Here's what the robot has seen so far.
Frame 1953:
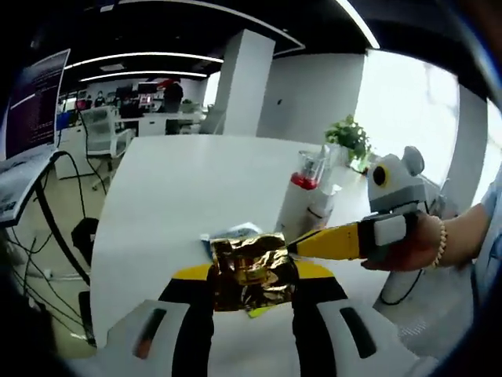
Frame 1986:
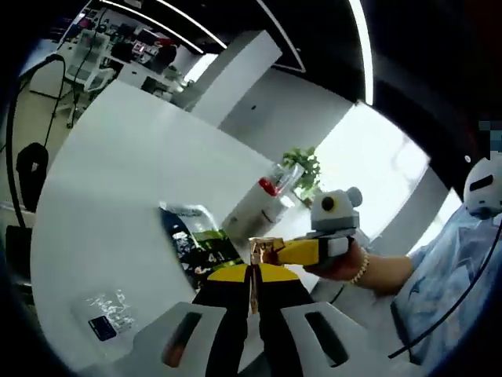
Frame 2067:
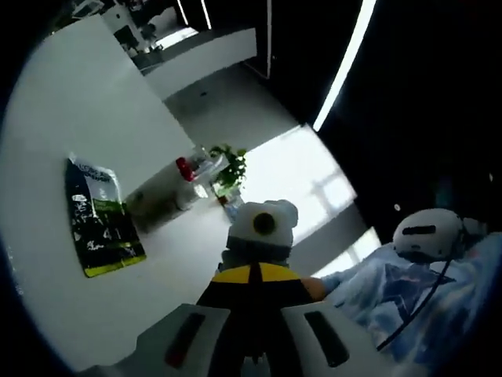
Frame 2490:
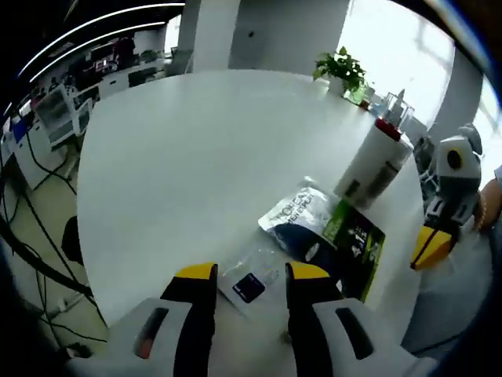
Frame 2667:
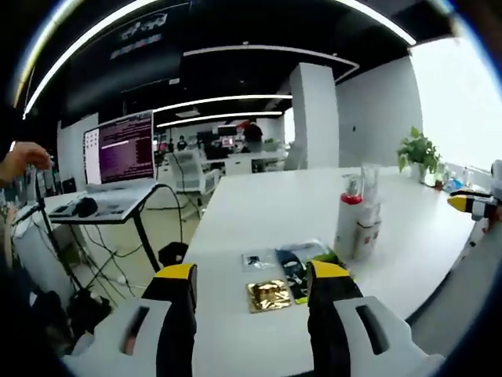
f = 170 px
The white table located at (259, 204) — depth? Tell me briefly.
Around 62.1 centimeters.

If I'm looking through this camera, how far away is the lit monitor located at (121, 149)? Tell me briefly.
Approximately 41.8 centimeters.

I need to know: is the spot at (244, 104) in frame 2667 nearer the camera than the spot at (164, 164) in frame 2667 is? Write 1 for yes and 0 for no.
0

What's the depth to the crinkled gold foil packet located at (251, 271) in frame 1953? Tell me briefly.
The depth is 11.0 centimeters.

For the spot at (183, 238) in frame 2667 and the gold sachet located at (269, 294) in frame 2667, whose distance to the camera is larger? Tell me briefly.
That would be the spot at (183, 238) in frame 2667.

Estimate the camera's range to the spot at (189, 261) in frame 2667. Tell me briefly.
31.7 centimeters.

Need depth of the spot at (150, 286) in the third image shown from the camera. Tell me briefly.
Depth: 16.8 centimeters.

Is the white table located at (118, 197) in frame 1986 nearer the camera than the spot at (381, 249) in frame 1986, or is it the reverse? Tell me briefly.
The white table located at (118, 197) in frame 1986 sits closer.

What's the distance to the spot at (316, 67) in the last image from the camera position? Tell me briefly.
Somewhere near 247.5 centimeters.

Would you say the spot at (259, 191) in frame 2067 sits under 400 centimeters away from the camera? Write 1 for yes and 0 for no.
1

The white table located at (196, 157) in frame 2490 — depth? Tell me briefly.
About 23.5 centimeters from the camera.

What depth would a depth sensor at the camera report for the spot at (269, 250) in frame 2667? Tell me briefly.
34.4 centimeters or so.

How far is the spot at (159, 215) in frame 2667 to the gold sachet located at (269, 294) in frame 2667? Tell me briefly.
approx 263.9 centimeters

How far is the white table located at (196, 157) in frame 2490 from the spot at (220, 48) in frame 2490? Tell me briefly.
About 289.0 centimeters.

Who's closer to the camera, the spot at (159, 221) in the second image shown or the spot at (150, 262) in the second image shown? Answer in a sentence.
The spot at (150, 262) in the second image shown is nearer the lens.

